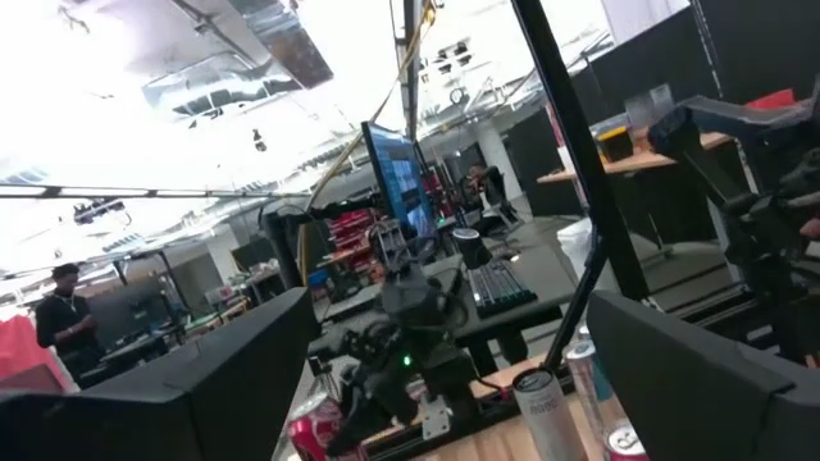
**Give me the in-plane correction for aiming the gripper at the red cola can at (314, 423). In m, please.**
left: 0.124 / down: 0.307

**Is the gripper going to be short of the red cola can at (314, 423) even after moving 0.5 m in the direction it points? Return a boolean.**
False

